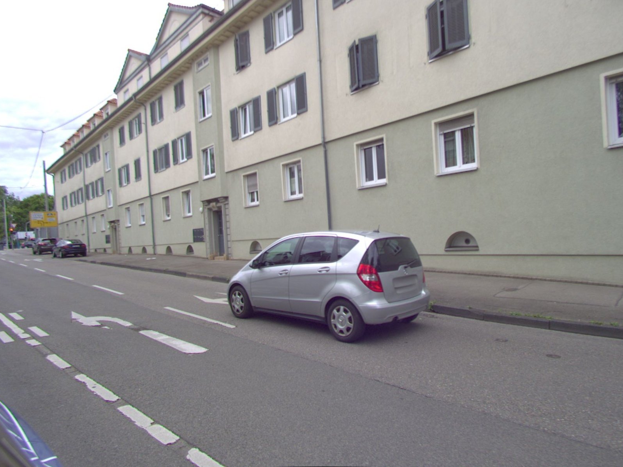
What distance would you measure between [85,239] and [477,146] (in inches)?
1508

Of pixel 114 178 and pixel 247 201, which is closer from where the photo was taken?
pixel 247 201

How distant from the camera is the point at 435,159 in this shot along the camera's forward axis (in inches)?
412

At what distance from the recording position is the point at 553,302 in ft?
21.7

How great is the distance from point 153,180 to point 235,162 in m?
9.78

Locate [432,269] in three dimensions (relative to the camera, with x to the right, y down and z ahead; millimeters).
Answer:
(1539, 449, 4893)

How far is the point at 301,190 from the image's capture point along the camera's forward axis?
14.7 m

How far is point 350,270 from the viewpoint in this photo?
17.6 feet

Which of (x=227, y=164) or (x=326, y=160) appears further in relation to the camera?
(x=227, y=164)

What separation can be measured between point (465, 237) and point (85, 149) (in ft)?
120

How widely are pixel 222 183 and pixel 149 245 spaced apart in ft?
34.5

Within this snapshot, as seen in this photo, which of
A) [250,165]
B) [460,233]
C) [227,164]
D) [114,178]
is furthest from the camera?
[114,178]

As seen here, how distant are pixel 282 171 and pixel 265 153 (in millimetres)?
1277

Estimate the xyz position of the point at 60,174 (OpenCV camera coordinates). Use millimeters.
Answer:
(-28155, -6488, 44745)

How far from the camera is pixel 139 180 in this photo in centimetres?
2656

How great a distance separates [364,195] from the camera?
1236 centimetres

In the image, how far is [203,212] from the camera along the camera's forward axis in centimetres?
2045

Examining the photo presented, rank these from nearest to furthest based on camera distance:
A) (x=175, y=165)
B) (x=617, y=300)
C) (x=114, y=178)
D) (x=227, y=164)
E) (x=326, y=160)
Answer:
1. (x=617, y=300)
2. (x=326, y=160)
3. (x=227, y=164)
4. (x=175, y=165)
5. (x=114, y=178)

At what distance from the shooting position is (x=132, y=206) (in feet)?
92.2

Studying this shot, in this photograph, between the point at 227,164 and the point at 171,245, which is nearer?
the point at 227,164

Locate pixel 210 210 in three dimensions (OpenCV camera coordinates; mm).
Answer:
(-5134, -1155, 19964)

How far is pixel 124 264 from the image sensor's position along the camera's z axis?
20.2 meters

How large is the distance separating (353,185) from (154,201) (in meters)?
16.9
